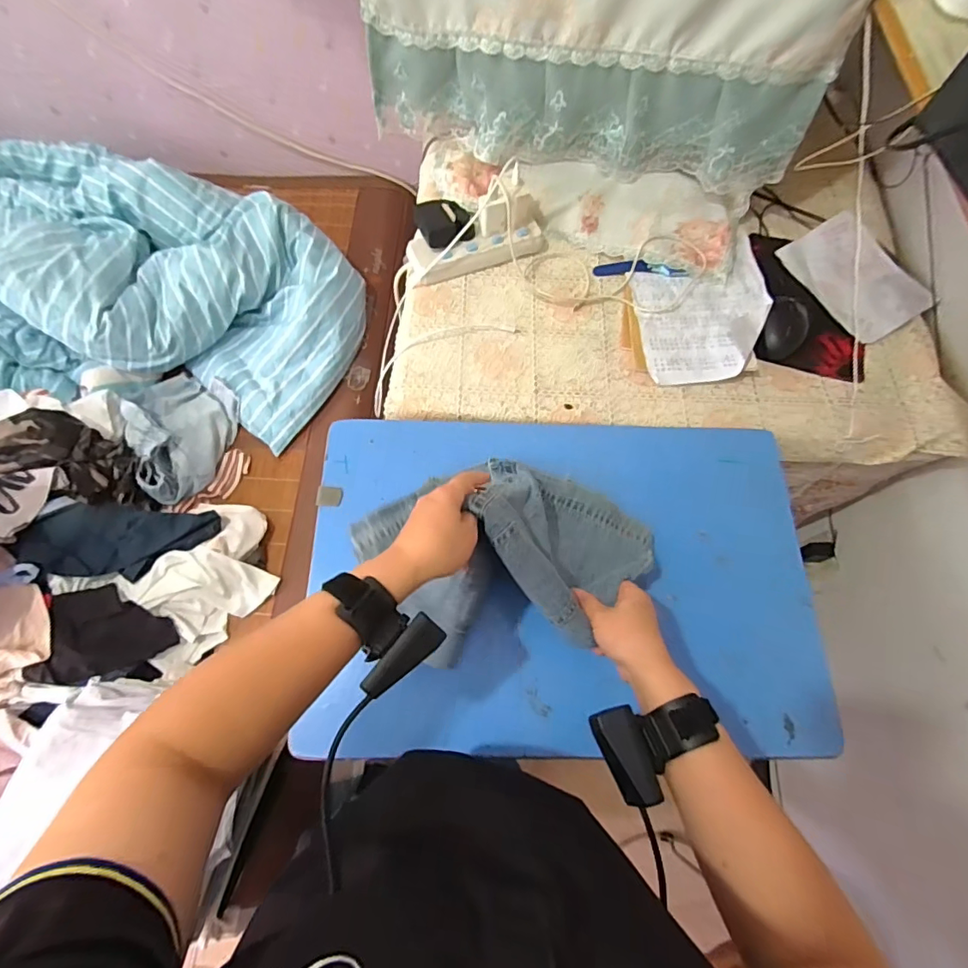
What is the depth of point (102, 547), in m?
0.815
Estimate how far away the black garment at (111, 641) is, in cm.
80.7
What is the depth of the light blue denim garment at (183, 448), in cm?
97.0
